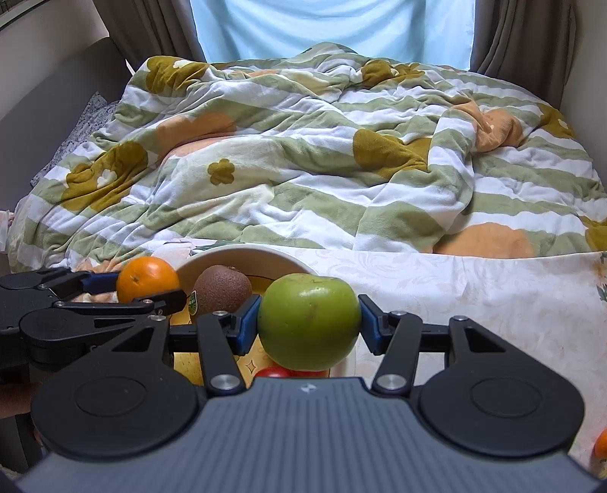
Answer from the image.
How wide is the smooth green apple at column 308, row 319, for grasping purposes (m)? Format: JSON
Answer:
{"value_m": 0.044}
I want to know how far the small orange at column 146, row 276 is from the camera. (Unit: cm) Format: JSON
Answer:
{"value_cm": 18.9}
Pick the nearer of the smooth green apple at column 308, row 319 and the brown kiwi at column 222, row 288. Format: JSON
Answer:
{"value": "smooth green apple"}
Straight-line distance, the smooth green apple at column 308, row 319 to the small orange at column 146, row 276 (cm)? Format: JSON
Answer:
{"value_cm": 14.7}
